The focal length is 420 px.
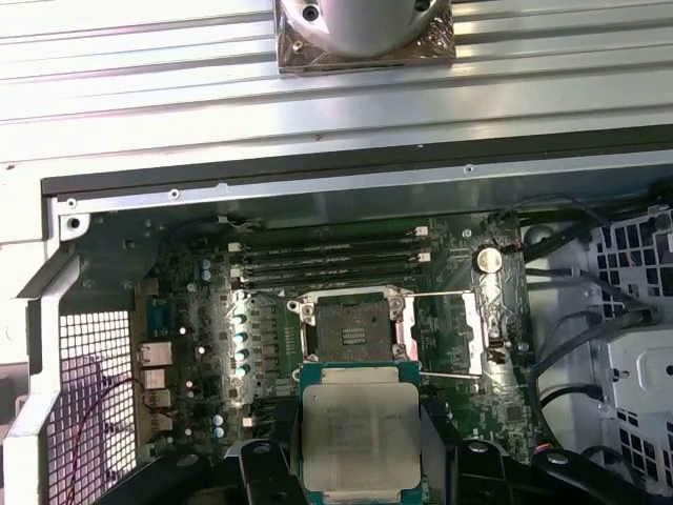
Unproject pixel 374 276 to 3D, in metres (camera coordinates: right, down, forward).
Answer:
(0.033, 0.015, 0.337)

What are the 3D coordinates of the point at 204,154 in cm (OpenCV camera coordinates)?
(-11.6, -9.2, 37.3)

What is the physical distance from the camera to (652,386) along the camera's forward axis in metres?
0.248

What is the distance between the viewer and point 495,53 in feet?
1.232

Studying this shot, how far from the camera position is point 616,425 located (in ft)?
1.092

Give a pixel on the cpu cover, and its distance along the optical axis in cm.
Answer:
(475, 347), 33.2 cm

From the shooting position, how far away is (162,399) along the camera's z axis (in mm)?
320

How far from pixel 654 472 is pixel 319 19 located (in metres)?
0.429

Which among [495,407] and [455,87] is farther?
[455,87]

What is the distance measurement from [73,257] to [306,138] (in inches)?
8.74

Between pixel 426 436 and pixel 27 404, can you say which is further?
pixel 27 404

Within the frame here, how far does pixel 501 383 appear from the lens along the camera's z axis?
33.0cm

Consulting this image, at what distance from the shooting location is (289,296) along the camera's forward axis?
33.9 cm

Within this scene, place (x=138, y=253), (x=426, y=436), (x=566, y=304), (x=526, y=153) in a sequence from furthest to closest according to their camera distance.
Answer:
(x=566, y=304) > (x=138, y=253) > (x=526, y=153) > (x=426, y=436)

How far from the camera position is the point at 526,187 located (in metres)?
0.272

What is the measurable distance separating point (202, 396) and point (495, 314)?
242 mm

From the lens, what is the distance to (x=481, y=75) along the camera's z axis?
373mm

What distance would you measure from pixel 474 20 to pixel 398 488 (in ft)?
1.289
